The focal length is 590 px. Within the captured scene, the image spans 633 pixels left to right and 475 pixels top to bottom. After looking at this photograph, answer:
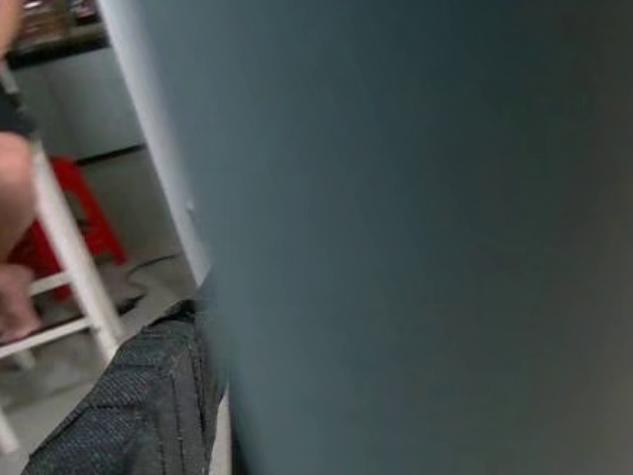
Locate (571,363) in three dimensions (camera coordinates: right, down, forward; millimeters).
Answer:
(24, 12, 53)

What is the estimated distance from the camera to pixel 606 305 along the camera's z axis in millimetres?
52

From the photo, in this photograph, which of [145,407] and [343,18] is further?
[145,407]

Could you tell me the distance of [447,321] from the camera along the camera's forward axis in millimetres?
53

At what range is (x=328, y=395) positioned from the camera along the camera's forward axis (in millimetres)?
60

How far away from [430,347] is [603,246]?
0.057ft

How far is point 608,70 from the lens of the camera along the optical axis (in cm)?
4.7

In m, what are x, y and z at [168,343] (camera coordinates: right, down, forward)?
(-0.021, 0.015, 0.083)

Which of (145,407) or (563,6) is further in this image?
(145,407)

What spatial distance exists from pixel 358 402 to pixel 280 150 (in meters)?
0.026

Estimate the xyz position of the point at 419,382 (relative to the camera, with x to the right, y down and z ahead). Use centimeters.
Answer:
(1.0, 1.4, 5.6)

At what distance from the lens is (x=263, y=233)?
0.061 m

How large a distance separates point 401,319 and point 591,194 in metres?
0.020

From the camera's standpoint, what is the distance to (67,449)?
0.219ft

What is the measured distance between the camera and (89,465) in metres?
0.063

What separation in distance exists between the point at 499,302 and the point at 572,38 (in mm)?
22

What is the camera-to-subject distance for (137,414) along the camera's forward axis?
68 mm

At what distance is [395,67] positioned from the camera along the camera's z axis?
4.7 centimetres
